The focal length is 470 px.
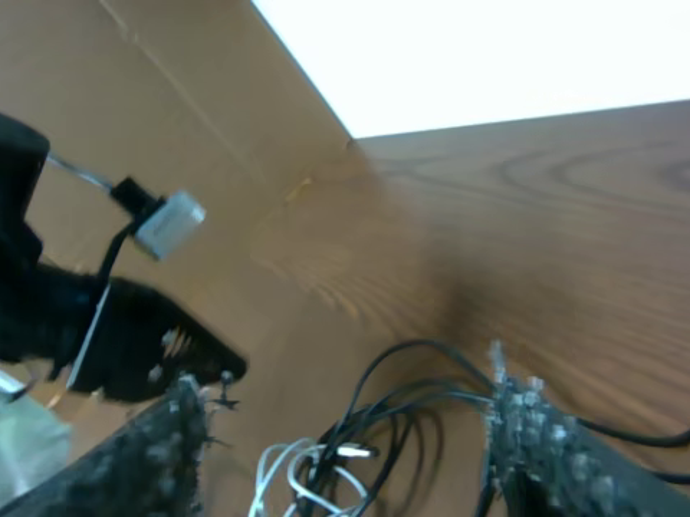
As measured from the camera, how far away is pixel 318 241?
0.743m

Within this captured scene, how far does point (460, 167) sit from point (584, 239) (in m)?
0.260

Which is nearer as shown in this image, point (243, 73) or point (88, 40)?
point (88, 40)

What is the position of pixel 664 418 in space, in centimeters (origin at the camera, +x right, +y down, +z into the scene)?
(18.0, 9.0, 26.4)

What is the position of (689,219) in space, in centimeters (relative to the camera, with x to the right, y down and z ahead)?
(25.7, -3.0, 34.9)

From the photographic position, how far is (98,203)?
84.1 centimetres

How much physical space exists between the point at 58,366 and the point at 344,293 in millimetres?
357

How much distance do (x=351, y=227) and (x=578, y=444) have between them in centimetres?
63.8

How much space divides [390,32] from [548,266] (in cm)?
45.7

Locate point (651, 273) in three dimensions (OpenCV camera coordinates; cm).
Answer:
(22.0, 1.1, 33.6)

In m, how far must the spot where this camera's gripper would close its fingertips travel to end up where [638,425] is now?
0.252

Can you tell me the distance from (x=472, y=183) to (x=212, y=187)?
1.790ft

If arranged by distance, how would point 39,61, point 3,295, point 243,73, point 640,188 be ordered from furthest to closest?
point 243,73 → point 39,61 → point 640,188 → point 3,295

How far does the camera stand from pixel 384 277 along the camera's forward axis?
0.547 m

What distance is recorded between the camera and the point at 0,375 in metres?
0.815

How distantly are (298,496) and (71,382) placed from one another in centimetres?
21.2

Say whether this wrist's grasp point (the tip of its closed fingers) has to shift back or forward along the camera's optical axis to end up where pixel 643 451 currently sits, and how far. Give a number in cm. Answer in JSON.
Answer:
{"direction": "forward", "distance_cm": 16.4}

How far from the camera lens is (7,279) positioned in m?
0.247

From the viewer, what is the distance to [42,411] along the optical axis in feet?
2.842

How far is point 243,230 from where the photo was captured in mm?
967

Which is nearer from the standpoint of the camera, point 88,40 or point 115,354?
point 115,354

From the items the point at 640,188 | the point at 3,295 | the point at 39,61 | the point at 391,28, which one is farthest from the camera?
the point at 39,61

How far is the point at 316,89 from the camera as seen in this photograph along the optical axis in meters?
0.986

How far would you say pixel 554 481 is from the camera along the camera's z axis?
68 millimetres

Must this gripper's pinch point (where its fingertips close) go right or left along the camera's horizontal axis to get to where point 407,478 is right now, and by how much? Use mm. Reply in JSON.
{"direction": "right", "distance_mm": 47}

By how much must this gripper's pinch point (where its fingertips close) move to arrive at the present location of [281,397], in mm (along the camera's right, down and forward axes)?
(-68, 116, 409)

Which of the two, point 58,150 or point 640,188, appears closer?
point 640,188
